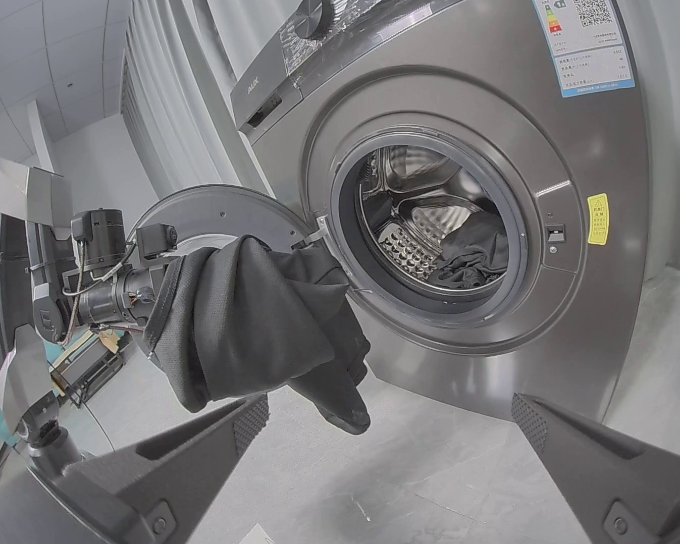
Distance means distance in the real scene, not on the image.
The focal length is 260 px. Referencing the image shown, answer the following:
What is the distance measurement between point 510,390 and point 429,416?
260mm

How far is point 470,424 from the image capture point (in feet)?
1.678

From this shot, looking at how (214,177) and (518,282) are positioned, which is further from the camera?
(214,177)

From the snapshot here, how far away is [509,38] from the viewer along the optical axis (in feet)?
0.487

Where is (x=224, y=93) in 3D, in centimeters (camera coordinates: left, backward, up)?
(62.0, -114.6, 89.3)

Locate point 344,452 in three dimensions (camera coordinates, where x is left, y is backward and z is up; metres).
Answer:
(0.003, -0.614, -0.473)

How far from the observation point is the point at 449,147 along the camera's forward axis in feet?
0.830

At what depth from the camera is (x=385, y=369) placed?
0.677 meters

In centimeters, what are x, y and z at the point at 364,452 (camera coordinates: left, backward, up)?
(-4.7, -58.6, -45.8)

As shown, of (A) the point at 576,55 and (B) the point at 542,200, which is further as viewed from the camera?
(B) the point at 542,200

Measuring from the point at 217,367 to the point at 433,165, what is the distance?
0.588 m

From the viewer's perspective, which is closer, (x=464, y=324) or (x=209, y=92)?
(x=464, y=324)

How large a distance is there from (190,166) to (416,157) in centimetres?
161.4

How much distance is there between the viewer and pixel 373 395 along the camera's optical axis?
29.31 inches

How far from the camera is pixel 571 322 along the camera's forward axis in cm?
24.9

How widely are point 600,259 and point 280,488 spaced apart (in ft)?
2.745

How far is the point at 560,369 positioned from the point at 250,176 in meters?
1.527

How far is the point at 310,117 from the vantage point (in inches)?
14.14

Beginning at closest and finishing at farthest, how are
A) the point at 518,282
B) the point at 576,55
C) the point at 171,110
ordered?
the point at 576,55 → the point at 518,282 → the point at 171,110

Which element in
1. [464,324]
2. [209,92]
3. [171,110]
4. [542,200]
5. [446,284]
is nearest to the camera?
[542,200]

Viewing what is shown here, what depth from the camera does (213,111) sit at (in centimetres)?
117.6

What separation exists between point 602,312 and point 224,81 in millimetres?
1611

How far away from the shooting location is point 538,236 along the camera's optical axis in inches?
9.35
